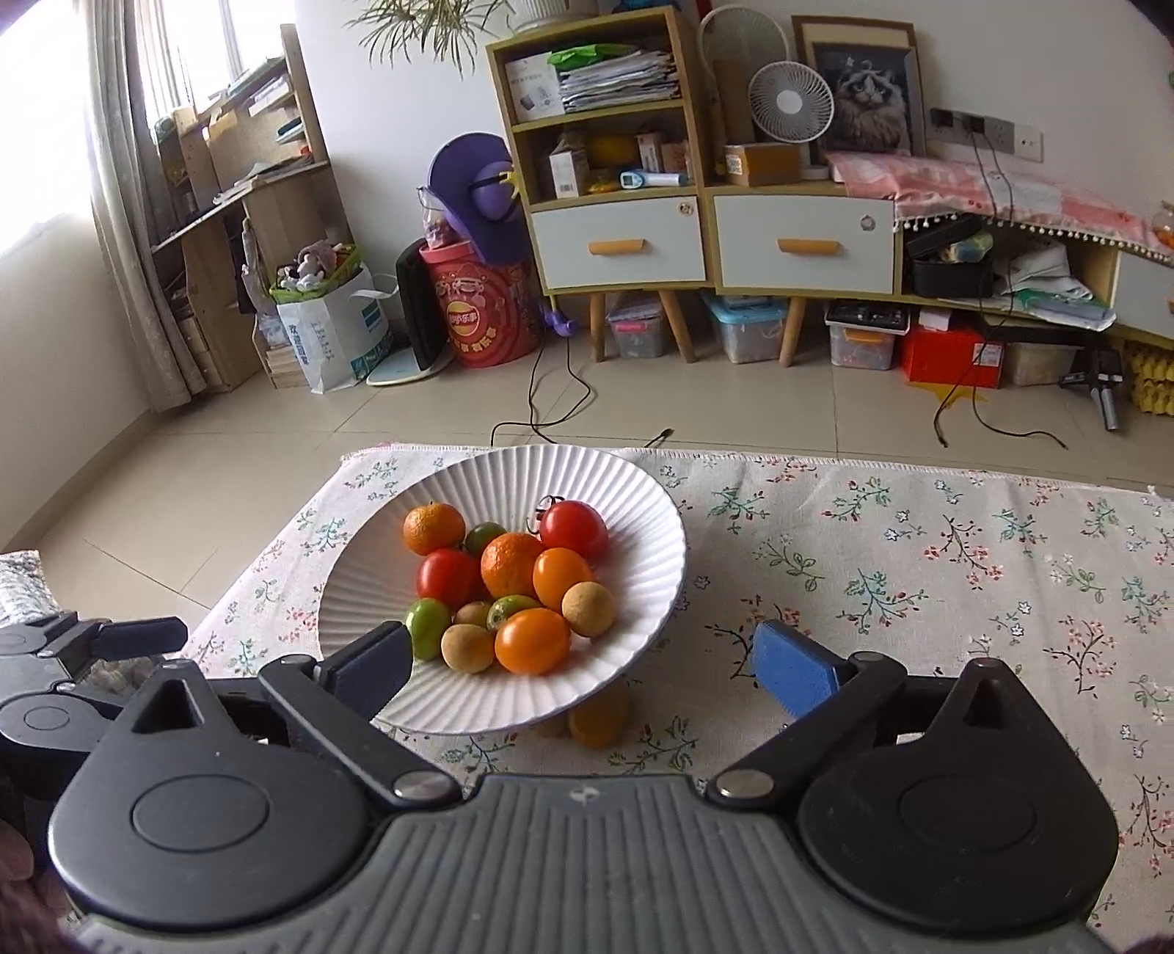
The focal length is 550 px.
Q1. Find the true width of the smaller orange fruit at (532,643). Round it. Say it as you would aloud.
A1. Three centimetres

